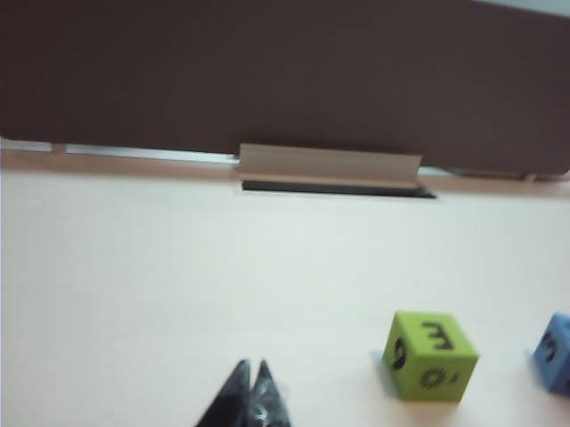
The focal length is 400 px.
**Question:** Moving the green block at (430, 358) toward the blue block at (553, 350): is that a move to the left or to the right in this view? Return JSON.
**Answer:** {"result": "right"}

**Question:** if the fingers only open to 60 mm, is the green block at (430, 358) narrow enough for them? Return JSON.
**Answer:** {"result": false}

